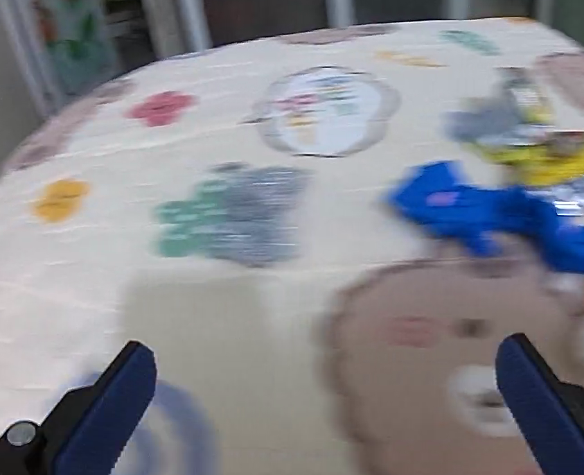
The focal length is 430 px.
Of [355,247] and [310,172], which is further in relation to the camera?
[310,172]

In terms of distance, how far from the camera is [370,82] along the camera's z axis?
47.5cm

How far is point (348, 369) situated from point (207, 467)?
0.096 meters

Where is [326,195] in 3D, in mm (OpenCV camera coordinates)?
(28, -33, 342)

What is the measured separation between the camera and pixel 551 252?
0.244 metres

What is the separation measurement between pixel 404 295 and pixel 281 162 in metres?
0.178

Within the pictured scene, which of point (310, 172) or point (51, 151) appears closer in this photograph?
point (310, 172)

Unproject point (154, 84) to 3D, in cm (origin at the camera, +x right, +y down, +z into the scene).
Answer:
(-19.4, -20.9, 54.1)

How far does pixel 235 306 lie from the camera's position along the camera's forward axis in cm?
27.4

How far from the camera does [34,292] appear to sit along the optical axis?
0.971ft

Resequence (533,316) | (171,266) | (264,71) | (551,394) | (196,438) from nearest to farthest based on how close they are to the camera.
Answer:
(551,394) < (196,438) < (533,316) < (171,266) < (264,71)

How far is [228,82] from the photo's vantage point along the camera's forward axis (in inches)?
20.26

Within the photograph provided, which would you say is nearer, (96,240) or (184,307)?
(184,307)

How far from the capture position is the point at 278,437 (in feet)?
0.682

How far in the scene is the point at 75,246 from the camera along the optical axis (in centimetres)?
33.0

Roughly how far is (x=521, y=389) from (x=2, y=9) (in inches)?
84.70

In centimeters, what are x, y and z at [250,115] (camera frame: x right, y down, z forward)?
(-4.6, -13.2, 44.8)

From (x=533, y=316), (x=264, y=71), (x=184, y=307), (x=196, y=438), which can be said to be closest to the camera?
(x=196, y=438)

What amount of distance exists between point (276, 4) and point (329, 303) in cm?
125.2

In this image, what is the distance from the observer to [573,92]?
1.406ft

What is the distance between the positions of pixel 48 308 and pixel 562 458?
326 millimetres

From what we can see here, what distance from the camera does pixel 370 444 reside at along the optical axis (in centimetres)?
19.8

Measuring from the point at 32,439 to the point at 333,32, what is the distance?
647mm
